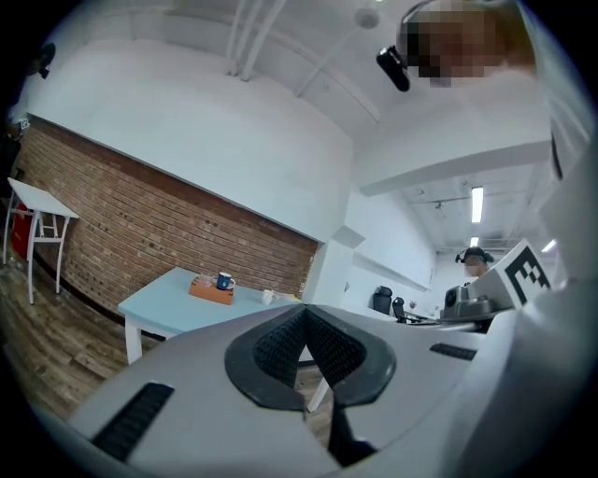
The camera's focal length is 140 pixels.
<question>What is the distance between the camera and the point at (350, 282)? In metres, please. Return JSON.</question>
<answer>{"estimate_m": 1.880}</answer>
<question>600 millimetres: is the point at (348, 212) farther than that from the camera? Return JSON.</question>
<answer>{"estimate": true}</answer>
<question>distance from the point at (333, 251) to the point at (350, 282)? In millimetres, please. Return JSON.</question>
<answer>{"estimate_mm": 719}</answer>
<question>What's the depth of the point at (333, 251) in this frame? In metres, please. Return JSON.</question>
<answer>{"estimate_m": 1.481}</answer>
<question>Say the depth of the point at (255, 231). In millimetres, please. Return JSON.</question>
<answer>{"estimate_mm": 1269}</answer>
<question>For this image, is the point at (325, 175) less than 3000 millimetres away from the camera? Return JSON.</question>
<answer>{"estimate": true}</answer>
